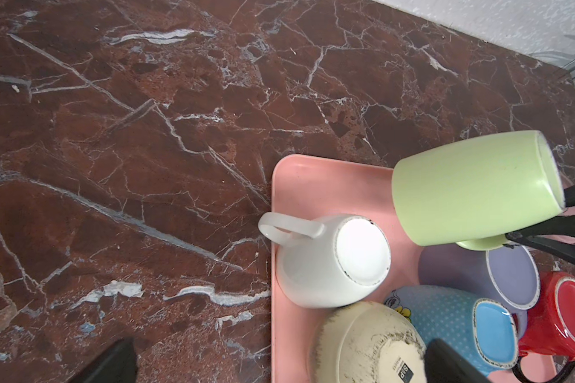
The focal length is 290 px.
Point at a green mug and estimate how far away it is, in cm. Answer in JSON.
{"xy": [473, 189], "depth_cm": 22.4}
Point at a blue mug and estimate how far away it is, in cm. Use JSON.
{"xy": [470, 321], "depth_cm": 23.9}
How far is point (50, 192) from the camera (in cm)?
26.3
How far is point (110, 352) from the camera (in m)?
0.084
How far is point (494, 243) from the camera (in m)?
0.264
